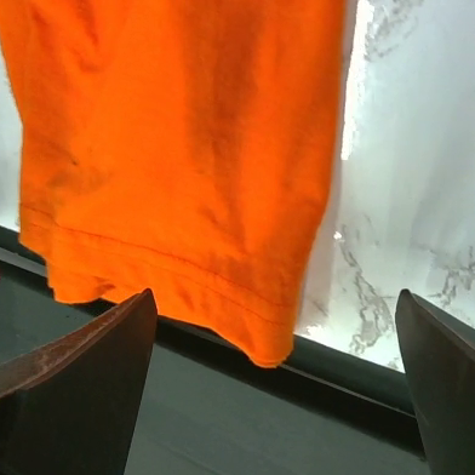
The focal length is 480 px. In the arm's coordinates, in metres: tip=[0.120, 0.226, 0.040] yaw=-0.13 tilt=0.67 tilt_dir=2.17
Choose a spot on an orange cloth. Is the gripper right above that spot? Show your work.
Orange cloth: pixel (173, 70)
Spot straight below the gripper: (305, 274)
Gap right in the image ≈ -0.047 m
Gap up in the image ≈ 0.068 m
Image right, in the arm's axes = (cos(yaw), sin(yaw)) = (cos(-0.13), sin(-0.13)) = (0.992, -0.130)
Image up, in the arm's axes = (-sin(yaw), cos(yaw)) = (0.130, 0.992)
Move = gap right × image right + gap up × image up = -0.047 × (0.992, -0.130) + 0.068 × (0.130, 0.992) = (-0.038, 0.074) m
Target = tip + move = (0.120, 0.226) + (-0.038, 0.074) = (0.082, 0.300) m
Distance to move = √((-0.038)² + 0.074²) = 0.083 m
Lined up (within 0.02 m)? 0.083 ≥ 0.02, so no
